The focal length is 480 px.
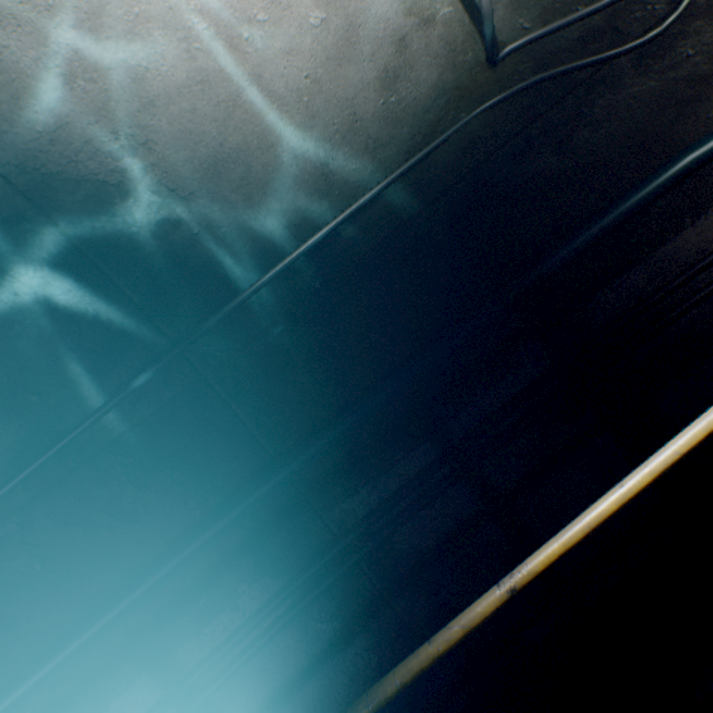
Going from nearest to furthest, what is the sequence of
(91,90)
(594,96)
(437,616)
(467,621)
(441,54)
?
(467,621) → (91,90) → (441,54) → (594,96) → (437,616)

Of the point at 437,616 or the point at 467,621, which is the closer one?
the point at 467,621

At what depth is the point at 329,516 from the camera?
253cm

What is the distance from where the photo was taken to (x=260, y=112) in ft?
6.80

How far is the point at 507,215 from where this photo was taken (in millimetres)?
2464

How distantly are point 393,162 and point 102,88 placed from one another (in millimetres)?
1259

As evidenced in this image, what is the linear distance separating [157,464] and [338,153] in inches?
67.6

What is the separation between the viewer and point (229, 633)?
2340 millimetres

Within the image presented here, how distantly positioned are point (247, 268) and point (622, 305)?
1.95 metres

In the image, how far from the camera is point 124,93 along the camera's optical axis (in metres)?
1.84

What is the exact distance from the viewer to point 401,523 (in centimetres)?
246

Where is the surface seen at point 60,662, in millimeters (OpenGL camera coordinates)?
(-1253, -1300, -2054)

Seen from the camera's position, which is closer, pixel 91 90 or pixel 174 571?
pixel 91 90

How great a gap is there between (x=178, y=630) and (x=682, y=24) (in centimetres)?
376

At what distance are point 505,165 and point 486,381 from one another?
1116 millimetres

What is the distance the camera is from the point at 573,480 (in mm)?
2589

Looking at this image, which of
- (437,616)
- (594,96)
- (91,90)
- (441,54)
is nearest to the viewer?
(91,90)

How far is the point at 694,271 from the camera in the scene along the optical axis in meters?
2.42

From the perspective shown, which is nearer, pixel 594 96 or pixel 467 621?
pixel 467 621

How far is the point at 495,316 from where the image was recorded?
2428 mm

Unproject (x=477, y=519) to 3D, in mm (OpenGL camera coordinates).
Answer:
(655, -878, -2571)

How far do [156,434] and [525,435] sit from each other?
1894 mm

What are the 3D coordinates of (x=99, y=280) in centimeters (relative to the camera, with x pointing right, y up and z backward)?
(-113, 34, -213)
